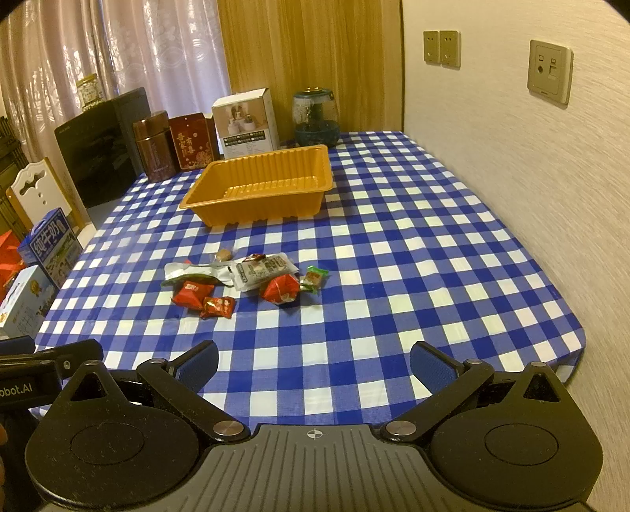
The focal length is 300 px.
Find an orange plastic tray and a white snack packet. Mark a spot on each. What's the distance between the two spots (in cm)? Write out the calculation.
Orange plastic tray: at (287, 182), depth ~ 63.5 cm
White snack packet: at (248, 276), depth ~ 37.1 cm
Difference across the image ~ 20.7 cm
Depth difference = 63.5 - 37.1 = 26.4 cm
Total distance = sqrt(difference across the image**2 + depth difference**2) = sqrt(20.7**2 + 26.4**2) = 33.5 cm
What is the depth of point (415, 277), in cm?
38.6
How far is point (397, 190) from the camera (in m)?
0.568
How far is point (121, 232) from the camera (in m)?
0.562
